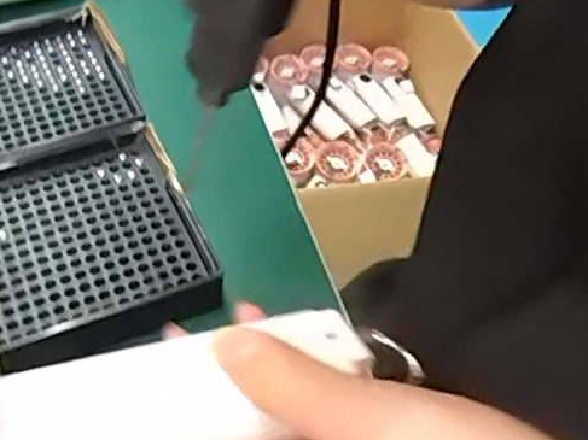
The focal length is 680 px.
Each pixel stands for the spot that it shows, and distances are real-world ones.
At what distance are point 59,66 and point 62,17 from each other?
0.032m

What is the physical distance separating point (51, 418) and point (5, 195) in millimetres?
115

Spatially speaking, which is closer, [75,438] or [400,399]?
[400,399]

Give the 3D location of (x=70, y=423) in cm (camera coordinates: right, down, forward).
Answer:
(-6.7, 6.1, 19.7)

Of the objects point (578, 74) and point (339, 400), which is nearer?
point (339, 400)

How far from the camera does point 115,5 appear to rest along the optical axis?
40.1cm

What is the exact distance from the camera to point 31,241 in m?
0.261

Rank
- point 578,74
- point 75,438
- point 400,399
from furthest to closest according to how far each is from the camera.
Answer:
point 578,74, point 75,438, point 400,399

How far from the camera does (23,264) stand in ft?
0.834

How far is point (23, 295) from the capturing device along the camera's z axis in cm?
24.6

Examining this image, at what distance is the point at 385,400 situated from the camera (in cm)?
16.9

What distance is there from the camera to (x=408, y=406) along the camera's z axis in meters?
0.167

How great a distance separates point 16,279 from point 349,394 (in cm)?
14.4

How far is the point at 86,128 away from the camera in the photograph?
0.304 metres

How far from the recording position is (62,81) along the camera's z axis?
31.8cm

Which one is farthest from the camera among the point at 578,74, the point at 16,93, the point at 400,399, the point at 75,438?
the point at 16,93

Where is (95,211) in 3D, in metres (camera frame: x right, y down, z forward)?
(-0.082, -0.003, 0.275)

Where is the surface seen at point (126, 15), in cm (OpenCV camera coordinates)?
(-10.2, -12.4, 40.2)

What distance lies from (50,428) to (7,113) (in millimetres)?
166

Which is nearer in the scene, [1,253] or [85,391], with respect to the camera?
[85,391]

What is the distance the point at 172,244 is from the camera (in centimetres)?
27.1

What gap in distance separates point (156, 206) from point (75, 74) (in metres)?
0.092

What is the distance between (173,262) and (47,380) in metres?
0.077
